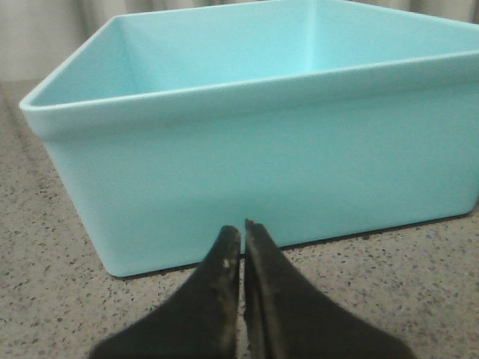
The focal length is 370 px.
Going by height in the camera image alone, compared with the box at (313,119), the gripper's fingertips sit lower.
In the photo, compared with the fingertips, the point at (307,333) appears lower.
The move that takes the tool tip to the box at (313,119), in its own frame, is 3.5 centimeters right, 3.2 centimeters up and 6.7 centimeters forward.
